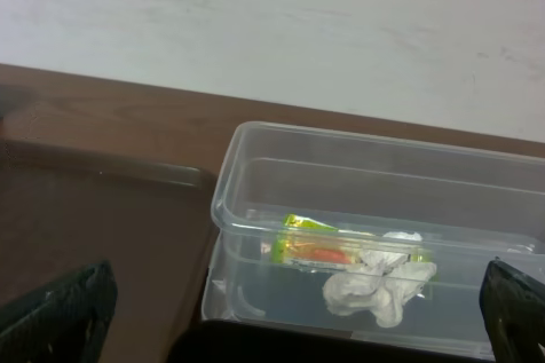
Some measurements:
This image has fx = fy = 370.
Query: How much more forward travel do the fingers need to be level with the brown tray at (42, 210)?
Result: about 20.8 cm
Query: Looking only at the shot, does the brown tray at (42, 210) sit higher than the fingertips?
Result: yes
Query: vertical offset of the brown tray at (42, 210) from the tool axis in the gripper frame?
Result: 11.0 cm down
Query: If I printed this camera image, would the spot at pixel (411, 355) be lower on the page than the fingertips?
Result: yes
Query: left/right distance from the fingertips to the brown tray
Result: 22.6 cm left
